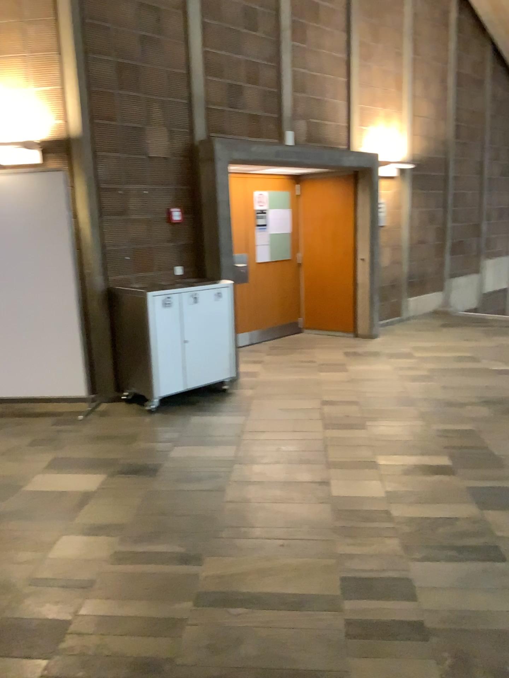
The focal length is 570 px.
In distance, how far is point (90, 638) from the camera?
2.13 m

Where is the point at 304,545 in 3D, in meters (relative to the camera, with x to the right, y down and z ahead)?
(0.23, 0.99, 2.67)

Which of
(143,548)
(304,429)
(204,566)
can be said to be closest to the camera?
(204,566)

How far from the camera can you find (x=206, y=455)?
376 centimetres

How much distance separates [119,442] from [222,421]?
81cm

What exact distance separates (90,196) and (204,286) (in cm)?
120

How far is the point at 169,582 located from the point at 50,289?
2843 millimetres

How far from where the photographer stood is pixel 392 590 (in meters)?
2.33

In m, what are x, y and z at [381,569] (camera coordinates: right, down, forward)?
(0.55, 1.02, 2.47)

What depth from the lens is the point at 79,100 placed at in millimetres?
4500

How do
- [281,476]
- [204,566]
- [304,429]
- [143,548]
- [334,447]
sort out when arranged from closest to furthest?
[204,566]
[143,548]
[281,476]
[334,447]
[304,429]

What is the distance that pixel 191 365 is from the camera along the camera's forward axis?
4.94 m

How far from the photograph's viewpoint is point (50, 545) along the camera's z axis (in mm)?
2734

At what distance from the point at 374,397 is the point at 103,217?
2765 mm

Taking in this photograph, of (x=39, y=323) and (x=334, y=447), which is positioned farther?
(x=39, y=323)

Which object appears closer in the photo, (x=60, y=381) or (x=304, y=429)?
(x=304, y=429)

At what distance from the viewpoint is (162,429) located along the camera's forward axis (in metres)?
4.26

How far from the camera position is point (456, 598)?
7.43 feet

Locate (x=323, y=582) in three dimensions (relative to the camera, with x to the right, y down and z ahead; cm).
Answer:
(29, 104, 239)

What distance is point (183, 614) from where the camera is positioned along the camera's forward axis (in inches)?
88.0

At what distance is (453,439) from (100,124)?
378 cm

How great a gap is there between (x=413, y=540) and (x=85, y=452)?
2236 millimetres

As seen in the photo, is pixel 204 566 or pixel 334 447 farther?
pixel 334 447
